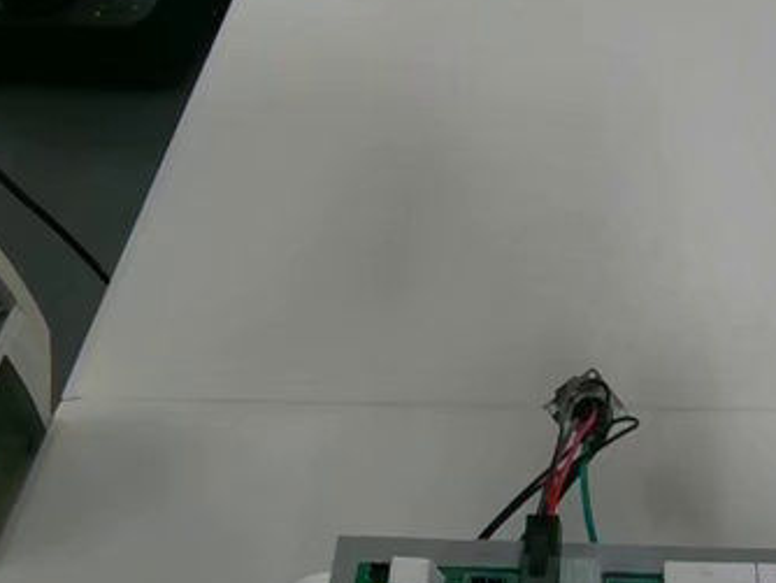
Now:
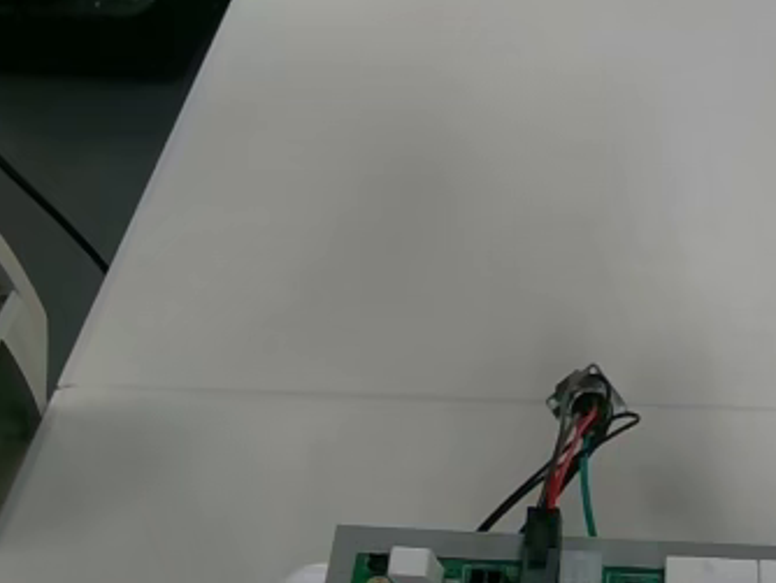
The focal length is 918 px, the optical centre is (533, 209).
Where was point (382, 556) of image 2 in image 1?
[383, 565]
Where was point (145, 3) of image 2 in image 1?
[143, 12]
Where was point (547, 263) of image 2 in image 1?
[545, 268]
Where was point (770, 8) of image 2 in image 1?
[764, 8]
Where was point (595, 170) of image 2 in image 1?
[593, 174]
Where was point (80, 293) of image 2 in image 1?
[84, 303]
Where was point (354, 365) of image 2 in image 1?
[355, 373]
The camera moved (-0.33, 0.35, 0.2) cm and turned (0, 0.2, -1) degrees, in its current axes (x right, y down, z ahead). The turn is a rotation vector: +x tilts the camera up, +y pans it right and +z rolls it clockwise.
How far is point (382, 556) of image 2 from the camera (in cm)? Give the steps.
Match in image 1: (383, 565)
Lens distortion: small
With the camera's turn undone = (383, 565) rotated by (0, -0.2, 1) degrees = (374, 563)
Parallax in x = 374 - 382 = -8 px, too small to triangulate
Depth ≈ 33.0 cm
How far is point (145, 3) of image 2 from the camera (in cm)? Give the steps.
Match in image 1: (143, 12)
Lens distortion: small
With the camera's turn undone = (143, 12) rotated by (0, -0.2, 1) degrees = (143, 5)
Parallax in x = 143 - 145 = -2 px, too small to triangulate
Depth ≈ 172.1 cm
